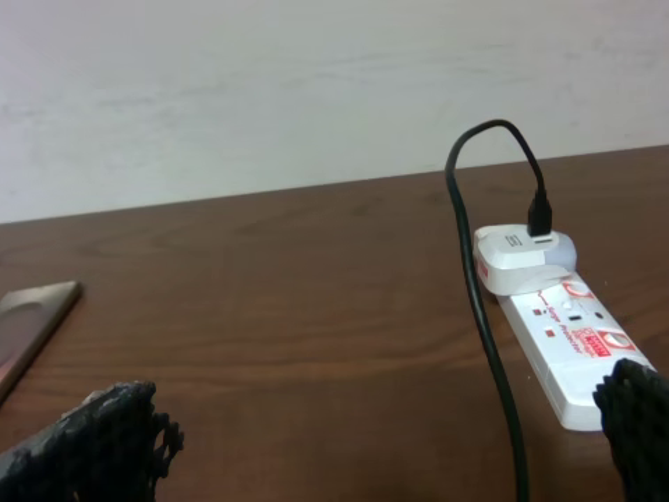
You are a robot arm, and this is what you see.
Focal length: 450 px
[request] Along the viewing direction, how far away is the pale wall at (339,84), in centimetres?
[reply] 55.3 centimetres
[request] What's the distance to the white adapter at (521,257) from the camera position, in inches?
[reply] 12.6 inches
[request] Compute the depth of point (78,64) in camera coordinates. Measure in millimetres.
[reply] 549 millimetres
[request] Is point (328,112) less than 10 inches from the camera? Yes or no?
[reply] no
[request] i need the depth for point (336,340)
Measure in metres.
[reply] 0.356 metres
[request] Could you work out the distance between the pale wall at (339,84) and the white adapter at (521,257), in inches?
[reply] 13.3 inches
